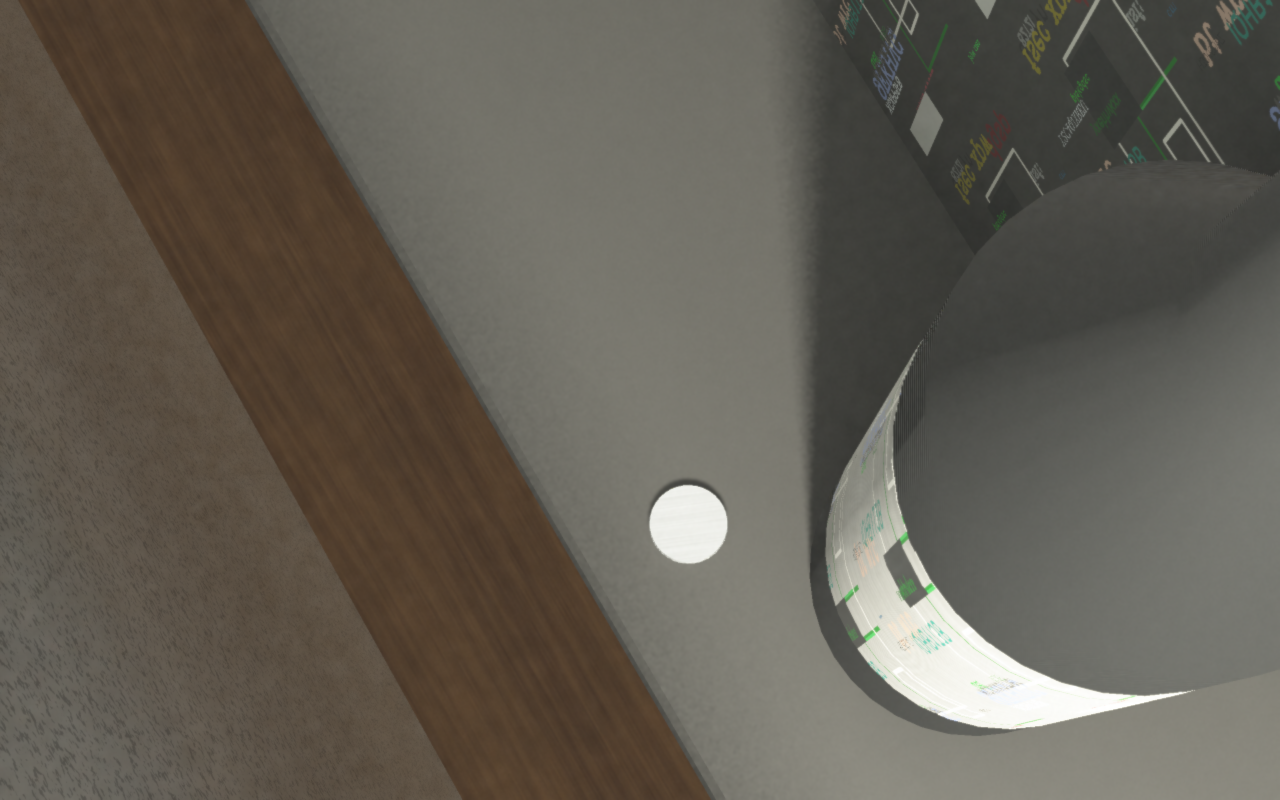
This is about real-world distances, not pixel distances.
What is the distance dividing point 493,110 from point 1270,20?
23.5 centimetres

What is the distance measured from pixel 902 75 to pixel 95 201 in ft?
2.104

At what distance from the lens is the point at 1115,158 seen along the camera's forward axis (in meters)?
0.361

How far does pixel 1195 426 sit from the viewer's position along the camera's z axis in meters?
0.223

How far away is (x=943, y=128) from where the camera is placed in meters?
0.442

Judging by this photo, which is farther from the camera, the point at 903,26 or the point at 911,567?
the point at 903,26

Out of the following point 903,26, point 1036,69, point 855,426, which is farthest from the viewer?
point 855,426

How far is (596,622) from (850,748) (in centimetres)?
71.7

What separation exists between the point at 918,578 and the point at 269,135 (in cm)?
97.5

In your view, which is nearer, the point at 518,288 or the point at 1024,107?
the point at 1024,107

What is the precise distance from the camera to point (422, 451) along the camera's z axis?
117.7 cm

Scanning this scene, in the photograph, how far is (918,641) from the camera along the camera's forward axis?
1.127ft

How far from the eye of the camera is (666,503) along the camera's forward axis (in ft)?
1.491

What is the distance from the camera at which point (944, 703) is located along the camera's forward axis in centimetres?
38.5

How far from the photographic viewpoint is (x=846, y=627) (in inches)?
16.08

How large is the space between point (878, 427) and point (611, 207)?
15.4 cm

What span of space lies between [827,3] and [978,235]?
0.070 metres

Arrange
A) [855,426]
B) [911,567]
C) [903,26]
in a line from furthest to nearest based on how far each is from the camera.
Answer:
[855,426]
[903,26]
[911,567]

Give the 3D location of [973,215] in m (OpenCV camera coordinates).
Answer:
(0.080, -0.044, 0.455)

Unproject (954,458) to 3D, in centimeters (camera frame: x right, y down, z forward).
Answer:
(4.4, 0.8, 26.5)

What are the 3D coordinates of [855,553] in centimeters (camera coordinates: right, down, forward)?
(4.1, 2.9, 36.3)

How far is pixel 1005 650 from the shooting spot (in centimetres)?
29.7
